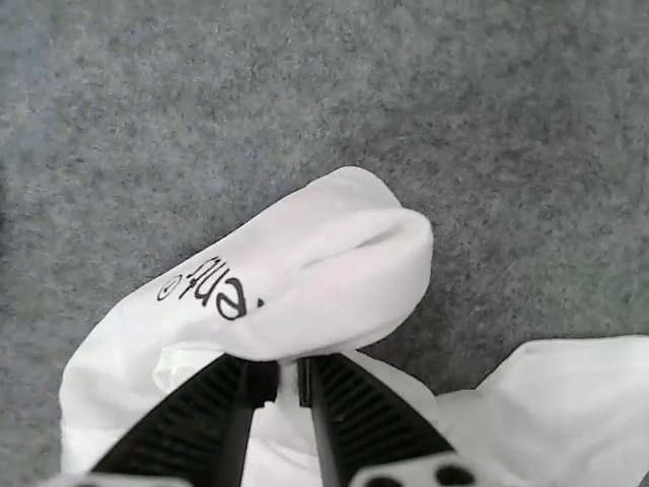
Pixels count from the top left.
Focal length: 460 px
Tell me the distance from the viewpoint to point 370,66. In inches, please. It's 8.3 inches away.
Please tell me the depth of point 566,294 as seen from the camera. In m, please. Around 0.243 metres.
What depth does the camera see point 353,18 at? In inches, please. 8.1 inches.
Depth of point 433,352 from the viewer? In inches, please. Somewhere near 9.7 inches.
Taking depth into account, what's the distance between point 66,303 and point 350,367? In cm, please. Estimated: 18.0 centimetres.
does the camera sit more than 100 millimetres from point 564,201 Yes.
